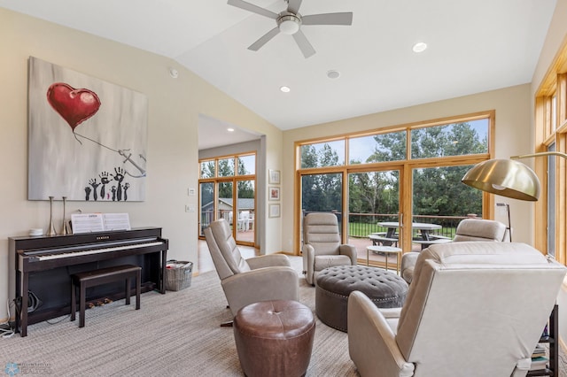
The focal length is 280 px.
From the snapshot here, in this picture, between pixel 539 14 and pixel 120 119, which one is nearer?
pixel 539 14

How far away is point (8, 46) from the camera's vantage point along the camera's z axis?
281 cm

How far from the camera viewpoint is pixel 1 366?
2.10 metres

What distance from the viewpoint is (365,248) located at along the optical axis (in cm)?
549

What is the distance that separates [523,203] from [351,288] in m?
3.08

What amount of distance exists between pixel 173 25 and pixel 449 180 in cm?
467

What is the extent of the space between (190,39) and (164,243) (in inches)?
109

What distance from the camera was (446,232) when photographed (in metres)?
4.61

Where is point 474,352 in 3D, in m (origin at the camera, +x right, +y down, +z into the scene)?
(0.94, 0.81, 1.36)

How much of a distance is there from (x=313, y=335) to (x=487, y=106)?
14.1 ft

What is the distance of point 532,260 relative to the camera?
49.3 inches

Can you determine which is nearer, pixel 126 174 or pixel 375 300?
pixel 375 300

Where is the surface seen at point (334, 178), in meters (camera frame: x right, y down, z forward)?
(1.09, -0.22, 5.88)

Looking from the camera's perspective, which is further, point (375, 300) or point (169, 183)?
point (169, 183)

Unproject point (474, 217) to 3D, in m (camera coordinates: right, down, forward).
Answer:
(3.00, 0.45, 4.32)

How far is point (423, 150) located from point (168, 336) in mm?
4620

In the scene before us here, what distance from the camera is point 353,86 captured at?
14.6ft

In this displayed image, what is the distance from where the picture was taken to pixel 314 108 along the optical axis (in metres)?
5.31

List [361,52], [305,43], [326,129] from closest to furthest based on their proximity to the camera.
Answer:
1. [305,43]
2. [361,52]
3. [326,129]

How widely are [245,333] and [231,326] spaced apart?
1.10 m

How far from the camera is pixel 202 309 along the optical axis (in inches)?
127

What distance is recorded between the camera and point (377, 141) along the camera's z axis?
5.30 metres

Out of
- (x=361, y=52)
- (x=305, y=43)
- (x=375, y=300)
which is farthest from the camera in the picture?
(x=361, y=52)
